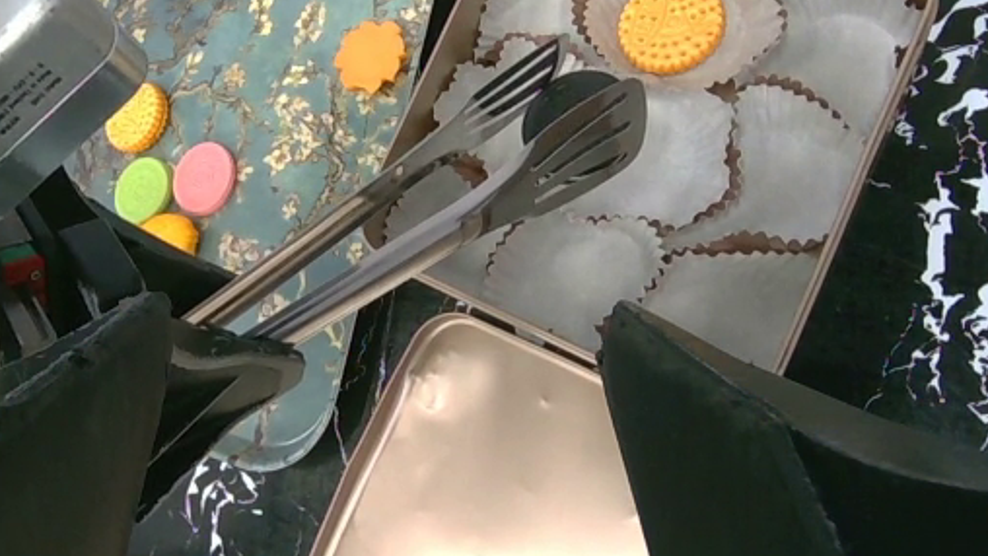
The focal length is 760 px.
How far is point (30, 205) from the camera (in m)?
0.155
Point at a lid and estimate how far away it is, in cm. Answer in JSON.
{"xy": [477, 525], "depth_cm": 34.7}
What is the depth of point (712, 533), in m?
0.098
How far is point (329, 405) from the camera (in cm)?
37.6
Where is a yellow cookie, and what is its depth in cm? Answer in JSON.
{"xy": [671, 24], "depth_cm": 35.0}
